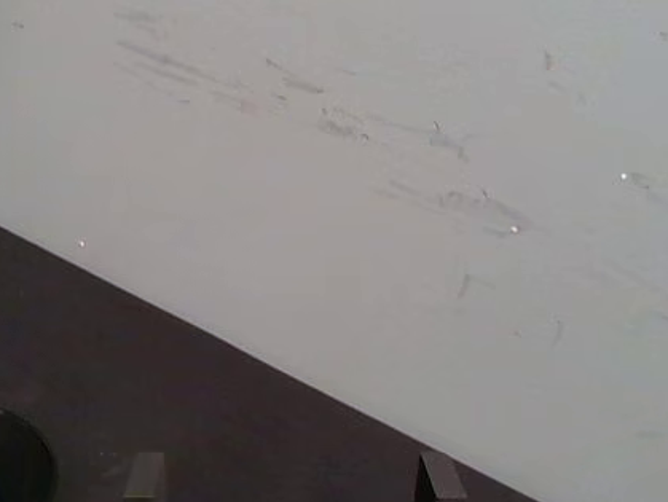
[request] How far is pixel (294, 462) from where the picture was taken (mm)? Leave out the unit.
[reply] 358
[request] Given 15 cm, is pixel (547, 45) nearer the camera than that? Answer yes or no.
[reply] No.
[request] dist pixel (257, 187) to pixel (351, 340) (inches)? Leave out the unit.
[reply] 4.7
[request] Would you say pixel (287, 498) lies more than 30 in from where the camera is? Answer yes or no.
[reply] No.
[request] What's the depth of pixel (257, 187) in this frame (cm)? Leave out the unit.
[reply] 40.0
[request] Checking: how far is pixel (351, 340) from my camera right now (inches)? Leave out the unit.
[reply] 16.5
